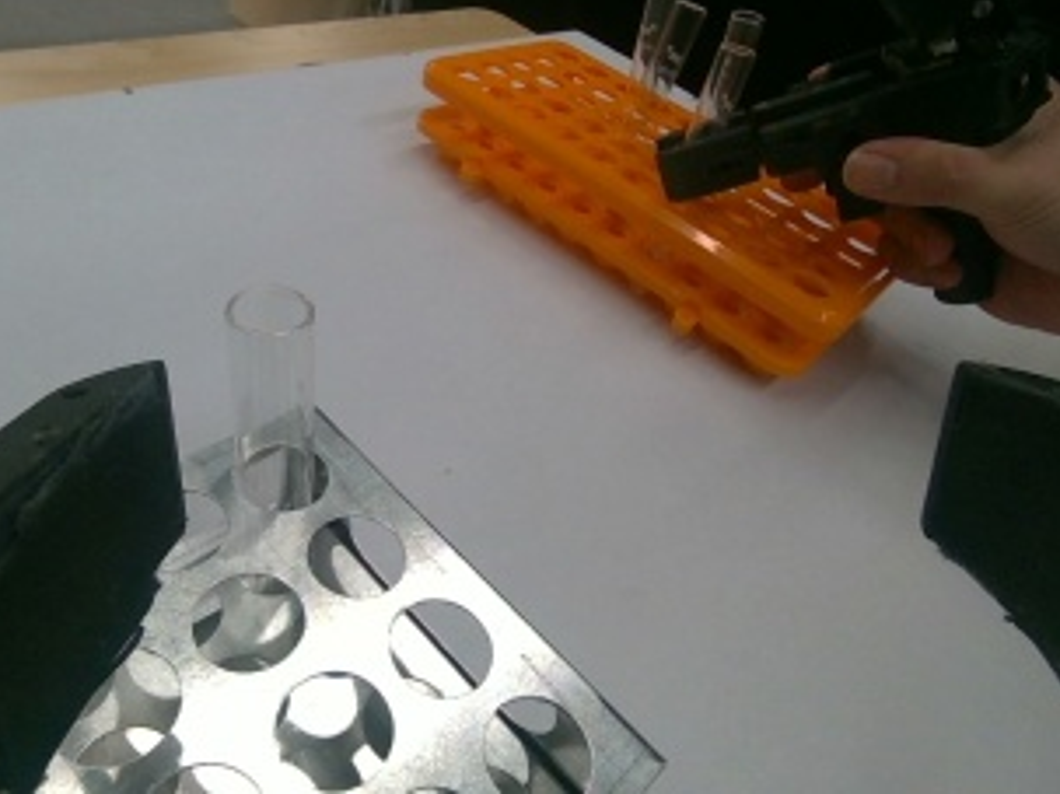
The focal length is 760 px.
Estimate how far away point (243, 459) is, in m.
0.147
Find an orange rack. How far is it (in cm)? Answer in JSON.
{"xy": [764, 274], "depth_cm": 31.7}
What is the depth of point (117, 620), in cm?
7.5
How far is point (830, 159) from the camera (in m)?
0.295
